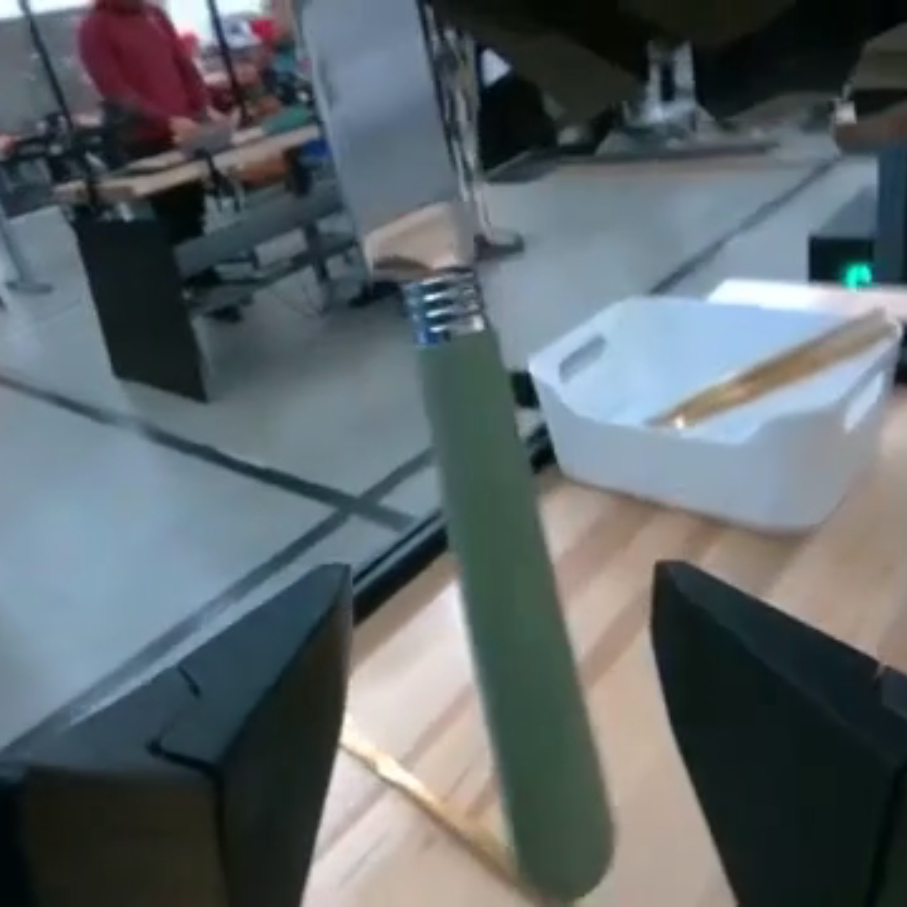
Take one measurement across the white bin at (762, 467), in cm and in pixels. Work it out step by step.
True size: about 20.6 cm
Opposite edges: (534, 381), (878, 434)
Size in the image = sqrt((878 - 534)^2 + (434 - 381)^2) = 348 px
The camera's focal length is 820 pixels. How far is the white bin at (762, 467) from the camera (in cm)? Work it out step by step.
Distance = focal length * true size / size in the image = 820 * 20.6 / 348 = 48.5 cm
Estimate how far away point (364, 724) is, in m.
0.404
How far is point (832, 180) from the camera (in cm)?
422.4
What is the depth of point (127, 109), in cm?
316.8
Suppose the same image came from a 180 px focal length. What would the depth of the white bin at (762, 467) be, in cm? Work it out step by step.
Distance = focal length * true size / size in the image = 180 * 20.6 / 348 = 10.7 cm
